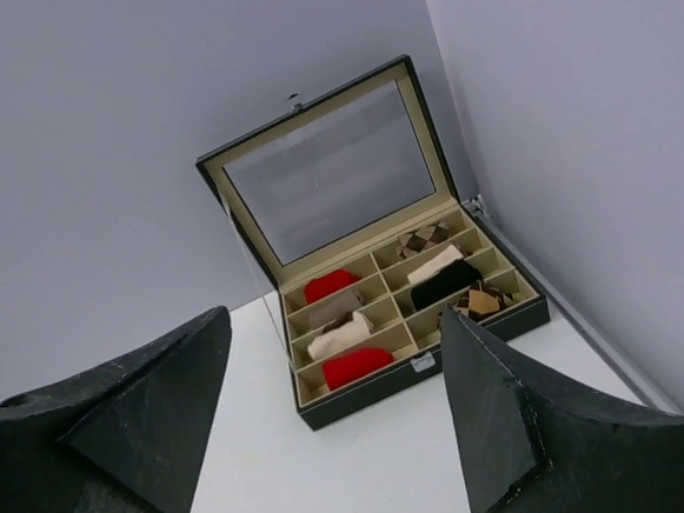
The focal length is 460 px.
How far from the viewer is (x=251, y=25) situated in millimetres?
631

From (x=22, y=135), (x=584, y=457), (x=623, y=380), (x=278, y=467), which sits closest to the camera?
(x=584, y=457)

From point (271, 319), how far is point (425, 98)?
1.472ft

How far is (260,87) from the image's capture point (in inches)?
26.66

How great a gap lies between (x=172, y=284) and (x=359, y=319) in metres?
0.370

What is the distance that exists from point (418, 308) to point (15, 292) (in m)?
0.659

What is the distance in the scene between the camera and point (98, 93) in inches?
25.13

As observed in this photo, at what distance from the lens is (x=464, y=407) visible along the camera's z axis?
0.115 m

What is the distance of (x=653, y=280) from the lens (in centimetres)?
42.4

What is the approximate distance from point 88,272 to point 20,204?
0.145m

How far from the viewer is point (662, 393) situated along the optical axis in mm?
483

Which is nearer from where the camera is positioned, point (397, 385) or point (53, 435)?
point (53, 435)

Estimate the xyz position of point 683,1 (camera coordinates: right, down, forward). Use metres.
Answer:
(0.200, -0.150, 0.268)

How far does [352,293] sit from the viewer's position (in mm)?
702

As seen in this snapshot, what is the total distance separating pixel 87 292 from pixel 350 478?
55.2 centimetres

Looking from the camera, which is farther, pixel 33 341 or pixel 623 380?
pixel 33 341

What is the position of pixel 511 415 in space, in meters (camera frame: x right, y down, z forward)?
(0.030, 0.028, 0.081)

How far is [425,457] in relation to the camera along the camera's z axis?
1.696ft

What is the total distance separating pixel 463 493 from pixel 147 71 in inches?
25.82

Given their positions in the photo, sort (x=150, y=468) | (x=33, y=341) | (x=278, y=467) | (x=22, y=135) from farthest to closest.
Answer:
1. (x=33, y=341)
2. (x=22, y=135)
3. (x=278, y=467)
4. (x=150, y=468)

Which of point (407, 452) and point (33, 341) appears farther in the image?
point (33, 341)

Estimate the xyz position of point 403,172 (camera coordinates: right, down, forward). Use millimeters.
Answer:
(101, -138, 761)

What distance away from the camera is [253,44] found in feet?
2.115
